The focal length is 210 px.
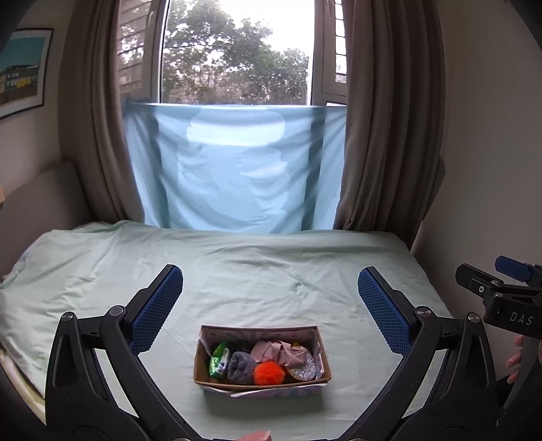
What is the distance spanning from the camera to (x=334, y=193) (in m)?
1.143

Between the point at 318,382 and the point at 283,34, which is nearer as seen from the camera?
the point at 318,382

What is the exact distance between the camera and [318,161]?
3.632 feet

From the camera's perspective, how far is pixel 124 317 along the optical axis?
0.064m

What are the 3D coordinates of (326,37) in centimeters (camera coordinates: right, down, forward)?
(29.4, -90.4, 79.5)

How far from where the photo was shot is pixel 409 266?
79.5 cm

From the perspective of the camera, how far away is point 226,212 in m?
1.261

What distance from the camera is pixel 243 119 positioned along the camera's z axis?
100.0 cm

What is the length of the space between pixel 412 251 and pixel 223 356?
1.174 meters

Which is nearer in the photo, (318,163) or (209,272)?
(209,272)

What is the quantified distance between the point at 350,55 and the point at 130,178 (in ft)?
4.235

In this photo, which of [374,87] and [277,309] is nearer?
[277,309]

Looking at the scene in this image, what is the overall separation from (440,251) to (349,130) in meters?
0.787

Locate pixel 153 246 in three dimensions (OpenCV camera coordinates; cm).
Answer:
(-56.4, 18.0, 88.7)

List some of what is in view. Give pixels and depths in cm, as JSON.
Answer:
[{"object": "bed", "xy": [271, 271], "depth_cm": 80.4}, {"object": "box", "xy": [261, 370], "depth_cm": 38.8}]

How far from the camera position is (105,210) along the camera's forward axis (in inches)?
38.05

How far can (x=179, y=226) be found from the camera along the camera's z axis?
4.206ft

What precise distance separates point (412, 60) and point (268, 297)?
4.264 ft
